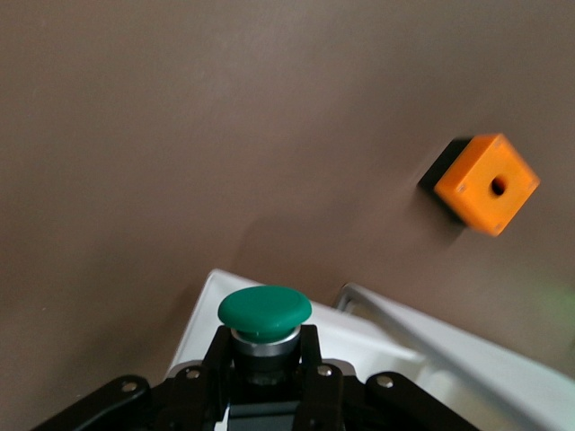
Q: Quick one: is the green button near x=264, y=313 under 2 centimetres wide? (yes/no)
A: No
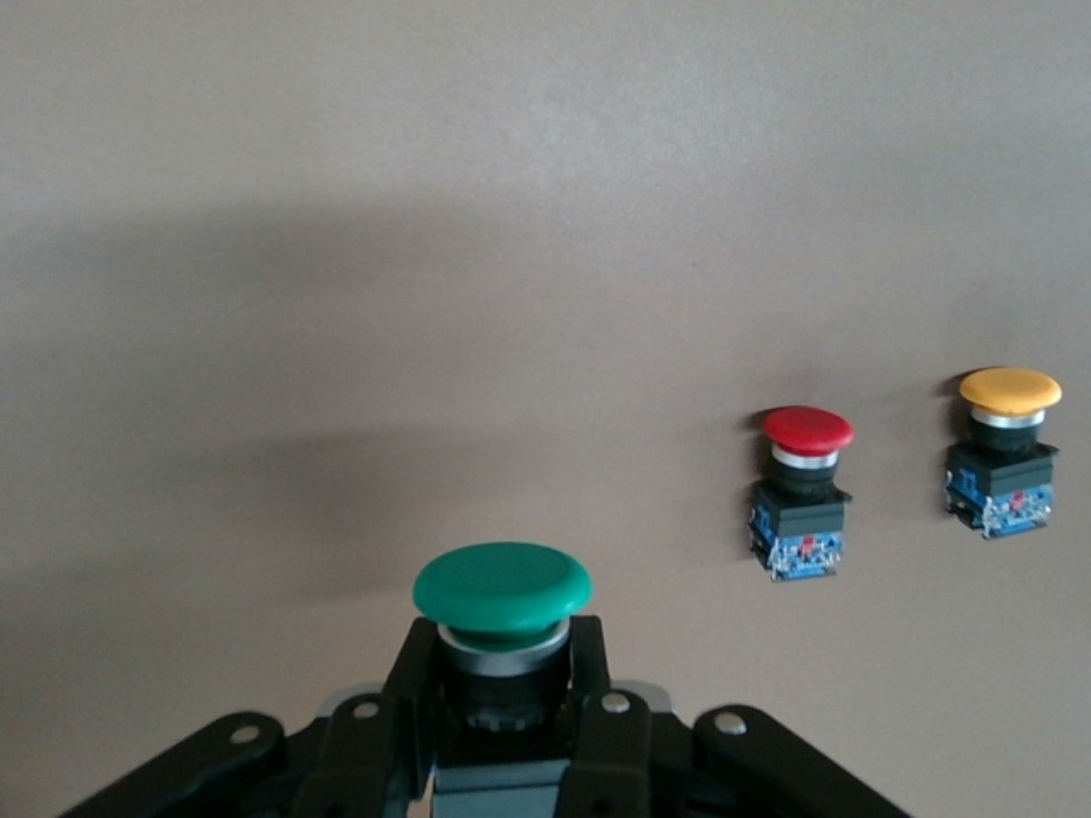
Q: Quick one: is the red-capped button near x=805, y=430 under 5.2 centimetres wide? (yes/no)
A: Yes
